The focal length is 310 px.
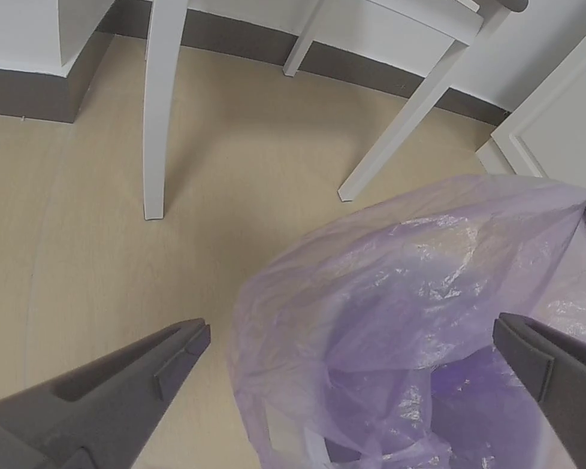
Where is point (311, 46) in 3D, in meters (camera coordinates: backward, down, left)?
(-0.673, -0.458, -0.034)

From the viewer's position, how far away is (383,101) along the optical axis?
2.696 feet

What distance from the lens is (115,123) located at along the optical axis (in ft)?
1.544

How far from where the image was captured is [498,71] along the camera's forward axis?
82.8cm

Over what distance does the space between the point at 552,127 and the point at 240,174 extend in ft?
2.645

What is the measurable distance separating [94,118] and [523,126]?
3.399 feet

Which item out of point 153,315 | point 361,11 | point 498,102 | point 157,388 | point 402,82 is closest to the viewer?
point 157,388

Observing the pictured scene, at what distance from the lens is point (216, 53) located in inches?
25.42

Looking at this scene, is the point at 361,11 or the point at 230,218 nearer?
the point at 230,218

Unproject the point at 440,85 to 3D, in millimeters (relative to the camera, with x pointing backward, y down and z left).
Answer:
(-345, -192, -192)

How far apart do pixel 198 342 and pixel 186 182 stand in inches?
16.21

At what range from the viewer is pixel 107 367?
6.9 centimetres

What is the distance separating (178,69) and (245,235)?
397 mm

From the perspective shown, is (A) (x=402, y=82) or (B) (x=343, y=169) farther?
(A) (x=402, y=82)

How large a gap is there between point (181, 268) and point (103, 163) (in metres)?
0.203

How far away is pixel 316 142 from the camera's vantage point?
62.7 centimetres

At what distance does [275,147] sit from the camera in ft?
1.897

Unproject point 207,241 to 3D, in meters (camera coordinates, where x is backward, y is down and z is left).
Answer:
(-0.446, 0.011, 0.121)

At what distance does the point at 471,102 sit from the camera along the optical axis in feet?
3.131

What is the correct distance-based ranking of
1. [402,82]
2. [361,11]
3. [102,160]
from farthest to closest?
1. [402,82]
2. [361,11]
3. [102,160]

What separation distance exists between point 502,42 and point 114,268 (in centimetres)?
113.9

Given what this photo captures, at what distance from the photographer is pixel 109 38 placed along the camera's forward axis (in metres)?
0.529
